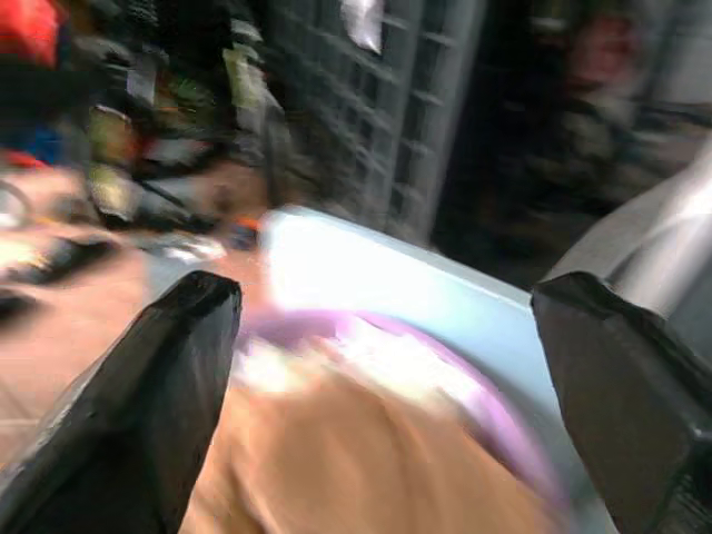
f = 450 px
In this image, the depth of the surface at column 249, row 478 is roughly 9.2 inches.
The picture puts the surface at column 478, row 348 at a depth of 16.0 inches.
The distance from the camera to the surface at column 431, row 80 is 36.4 inches.
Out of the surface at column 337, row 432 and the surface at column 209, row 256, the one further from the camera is the surface at column 209, row 256.
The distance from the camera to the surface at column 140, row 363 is 2.5 inches.
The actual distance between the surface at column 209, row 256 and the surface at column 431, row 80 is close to 25.5 inches.
